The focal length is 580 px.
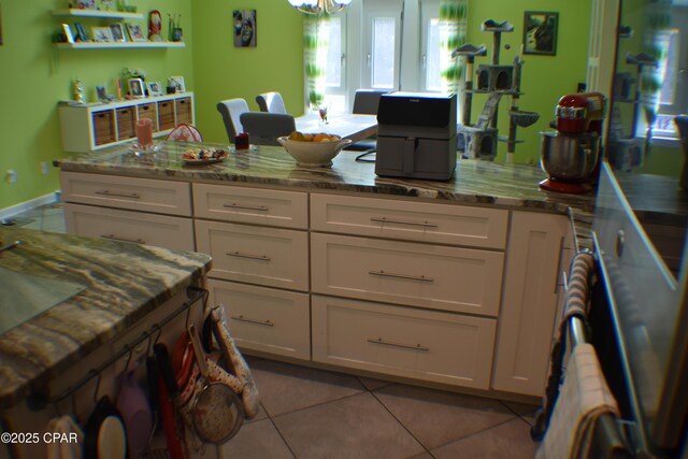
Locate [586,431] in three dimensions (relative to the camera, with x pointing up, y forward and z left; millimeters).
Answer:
(-255, 728, -306)

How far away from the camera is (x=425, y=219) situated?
2.16 m

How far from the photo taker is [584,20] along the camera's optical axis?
236 inches

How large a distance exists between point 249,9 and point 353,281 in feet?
18.3

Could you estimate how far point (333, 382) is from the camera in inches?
97.1

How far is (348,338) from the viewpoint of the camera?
7.87 ft

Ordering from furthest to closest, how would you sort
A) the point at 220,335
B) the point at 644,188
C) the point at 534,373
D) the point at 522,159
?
the point at 522,159, the point at 534,373, the point at 220,335, the point at 644,188

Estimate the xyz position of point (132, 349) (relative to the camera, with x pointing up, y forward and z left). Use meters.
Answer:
(-0.26, 1.23, 0.45)

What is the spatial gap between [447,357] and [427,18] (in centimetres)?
517

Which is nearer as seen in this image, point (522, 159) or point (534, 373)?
point (534, 373)

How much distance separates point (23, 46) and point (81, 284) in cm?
452

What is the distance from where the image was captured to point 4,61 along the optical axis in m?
4.75

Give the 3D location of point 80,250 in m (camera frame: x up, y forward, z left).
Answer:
(-0.06, 1.49, 0.68)

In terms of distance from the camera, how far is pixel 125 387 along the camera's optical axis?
118cm

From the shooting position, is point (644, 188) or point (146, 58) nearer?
point (644, 188)

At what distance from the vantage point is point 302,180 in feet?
7.42

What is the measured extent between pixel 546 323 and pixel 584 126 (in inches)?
28.6

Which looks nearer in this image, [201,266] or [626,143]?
[626,143]

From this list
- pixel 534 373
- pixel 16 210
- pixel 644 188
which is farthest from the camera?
pixel 16 210

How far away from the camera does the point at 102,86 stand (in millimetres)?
5758

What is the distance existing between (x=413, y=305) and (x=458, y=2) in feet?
16.0

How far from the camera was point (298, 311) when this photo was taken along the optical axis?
243cm

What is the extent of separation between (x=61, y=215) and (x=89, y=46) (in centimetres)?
159
